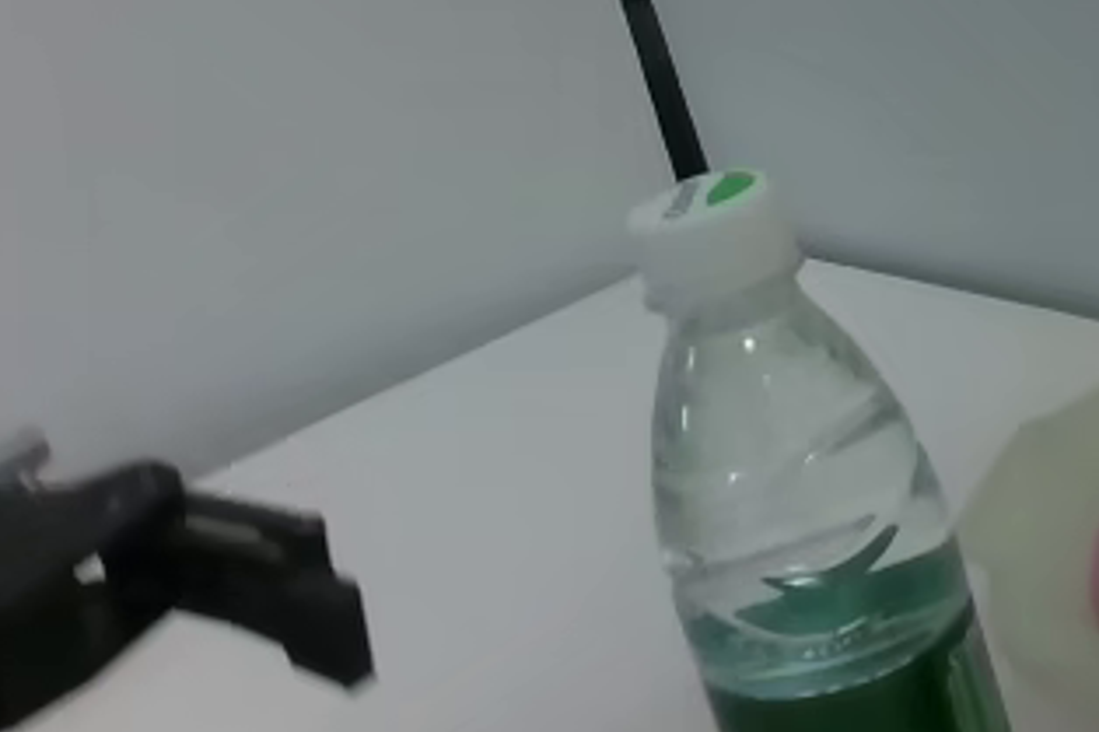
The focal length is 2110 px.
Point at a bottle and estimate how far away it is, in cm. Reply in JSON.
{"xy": [817, 660], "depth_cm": 41.3}
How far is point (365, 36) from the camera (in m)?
0.957
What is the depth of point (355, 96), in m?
0.958
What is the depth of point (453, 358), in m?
0.987
